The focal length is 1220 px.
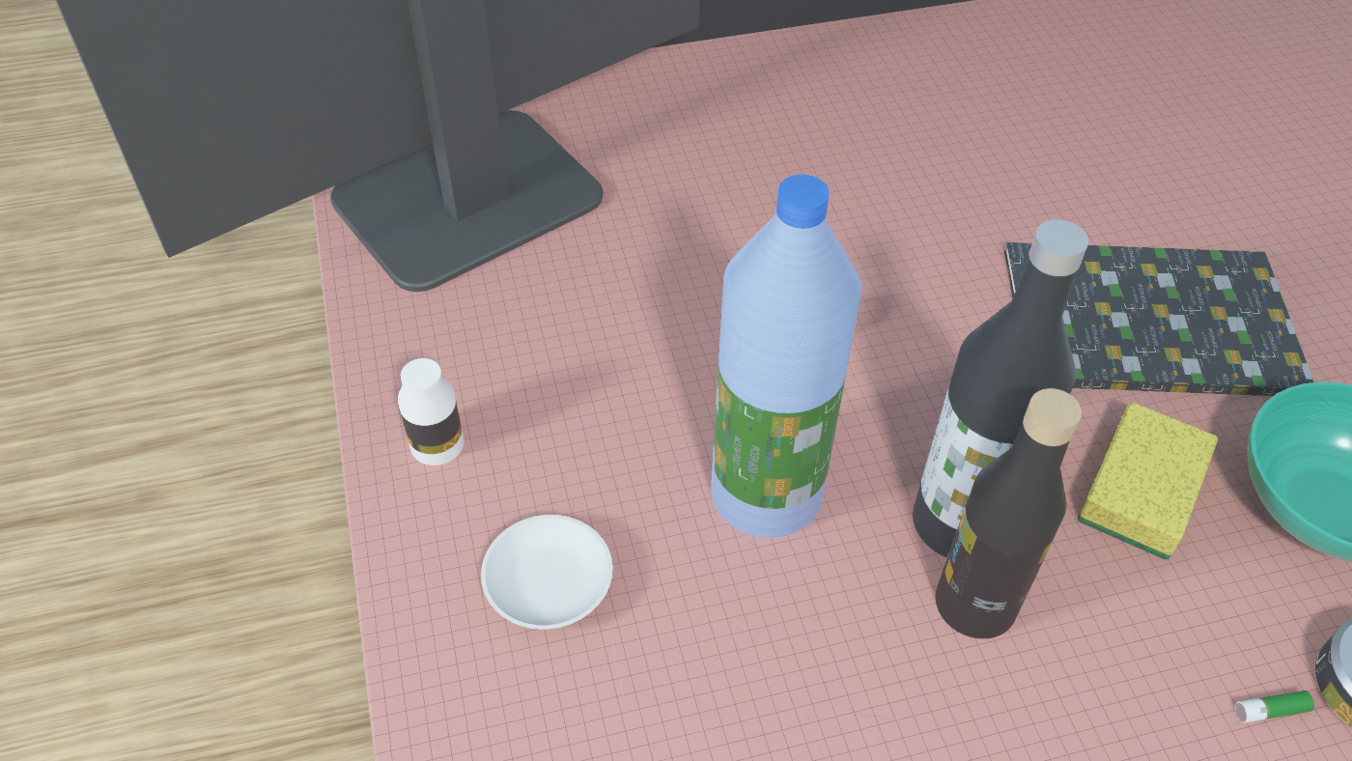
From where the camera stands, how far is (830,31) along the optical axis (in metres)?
1.345

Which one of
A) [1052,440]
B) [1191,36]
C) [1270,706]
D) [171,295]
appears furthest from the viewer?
[171,295]

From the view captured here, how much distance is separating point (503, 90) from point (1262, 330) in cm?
69.8

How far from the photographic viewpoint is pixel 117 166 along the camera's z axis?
2.143 m

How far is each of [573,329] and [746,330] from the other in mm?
326

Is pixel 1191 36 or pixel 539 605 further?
pixel 1191 36

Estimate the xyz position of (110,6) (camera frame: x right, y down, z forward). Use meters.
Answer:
(-0.385, -0.255, 0.833)

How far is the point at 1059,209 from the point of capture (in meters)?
1.168

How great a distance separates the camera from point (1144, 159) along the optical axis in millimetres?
1215

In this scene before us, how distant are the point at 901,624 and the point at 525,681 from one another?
27.2 cm

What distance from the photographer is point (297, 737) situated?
148.9 centimetres

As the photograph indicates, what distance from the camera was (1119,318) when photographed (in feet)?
3.490

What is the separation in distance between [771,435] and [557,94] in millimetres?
582

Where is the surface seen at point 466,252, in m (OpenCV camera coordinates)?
(-0.189, -0.116, 1.107)

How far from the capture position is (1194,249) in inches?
44.04

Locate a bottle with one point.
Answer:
(1000, 380)

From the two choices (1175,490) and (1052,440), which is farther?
(1175,490)

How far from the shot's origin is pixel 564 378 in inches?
40.49
